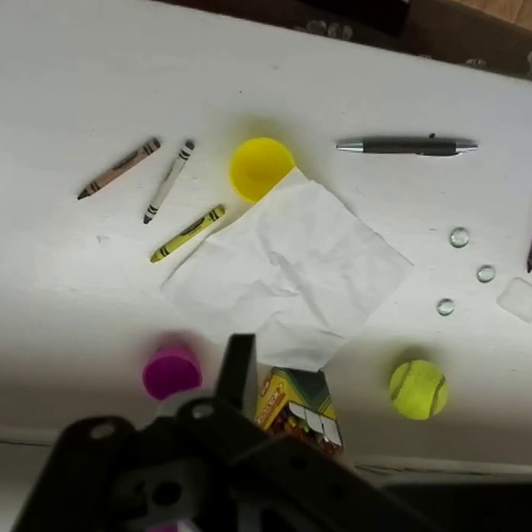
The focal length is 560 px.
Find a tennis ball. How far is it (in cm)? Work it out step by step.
Position in the image: (418, 390)
Endpoints: (418, 359), (418, 420)
Size in pixels = 420 - 359 = 61 px
True size: about 6.9 cm
Distance = focal length * true size / size in pixels = 560 * 6.9 / 61 = 63.3 cm
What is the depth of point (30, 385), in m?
0.597
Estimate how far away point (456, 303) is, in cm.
61.4
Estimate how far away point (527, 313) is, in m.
0.629
